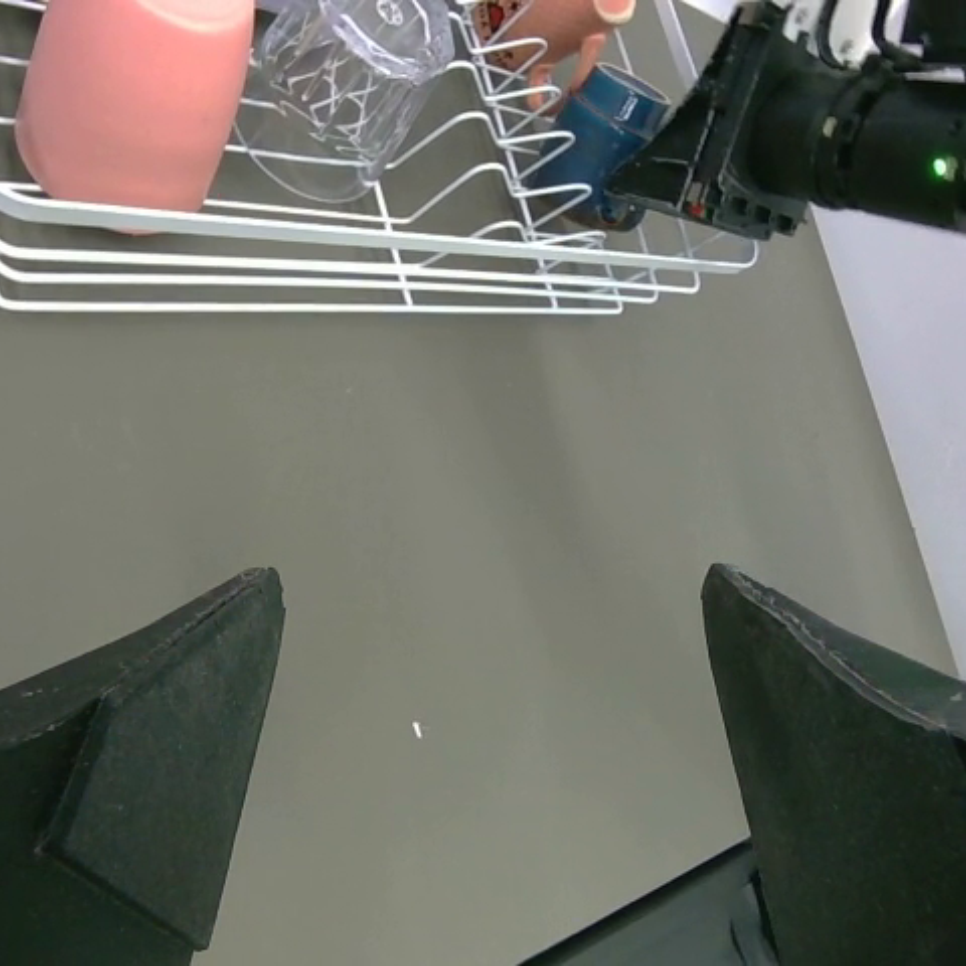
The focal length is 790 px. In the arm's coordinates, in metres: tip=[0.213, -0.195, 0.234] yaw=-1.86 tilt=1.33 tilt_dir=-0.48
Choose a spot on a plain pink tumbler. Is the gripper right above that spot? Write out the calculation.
Plain pink tumbler: at (133, 85)
Spot straight below the gripper: (173, 700)
Offset right in the image ≈ -0.071 m
Offset up in the image ≈ 0.182 m
Image right, in the arm's axes = (cos(yaw), sin(yaw)) = (cos(-1.86), sin(-1.86)) = (-0.285, -0.958)
Image up, in the arm's axes = (-sin(yaw), cos(yaw)) = (0.958, -0.285)
Move = offset right · image right + offset up · image up = -0.071 · (-0.285, -0.958) + 0.182 · (0.958, -0.285) = (0.195, 0.016) m
Target = tip + move = (0.213, -0.195) + (0.195, 0.016) = (0.408, -0.179) m
Distance to move = √(0.195² + 0.016²) = 0.196 m
Lined up (within 0.02 m)? 0.196 ≥ 0.02, so no
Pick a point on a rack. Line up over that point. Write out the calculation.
Rack: at (441, 240)
Spot straight below the gripper: (173, 700)
Offset right in the image ≈ 0.089 m
Offset up in the image ≈ 0.235 m
Image right, in the arm's axes = (cos(yaw), sin(yaw)) = (cos(-1.86), sin(-1.86)) = (-0.285, -0.958)
Image up, in the arm's axes = (-sin(yaw), cos(yaw)) = (0.958, -0.285)
Move = offset right · image right + offset up · image up = 0.089 · (-0.285, -0.958) + 0.235 · (0.958, -0.285) = (0.200, -0.152) m
Target = tip + move = (0.213, -0.195) + (0.200, -0.152) = (0.413, -0.347) m
Distance to move = √(0.200² + (-0.152)²) = 0.251 m
Lined up before moving (within 0.02 m)? 0.251 ≥ 0.02, so no
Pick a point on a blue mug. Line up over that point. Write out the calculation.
Blue mug: at (616, 111)
Spot straight below the gripper: (173, 700)
Offset right in the image ≈ 0.164 m
Offset up in the image ≈ 0.322 m
Image right, in the arm's axes = (cos(yaw), sin(yaw)) = (cos(-1.86), sin(-1.86)) = (-0.285, -0.958)
Image up, in the arm's axes = (-sin(yaw), cos(yaw)) = (0.958, -0.285)
Move = offset right · image right + offset up · image up = 0.164 · (-0.285, -0.958) + 0.322 · (0.958, -0.285) = (0.262, -0.249) m
Target = tip + move = (0.213, -0.195) + (0.262, -0.249) = (0.475, -0.444) m
Distance to move = √(0.262² + (-0.249)²) = 0.361 m
Lined up before moving (within 0.02 m)? 0.361 ≥ 0.02, so no
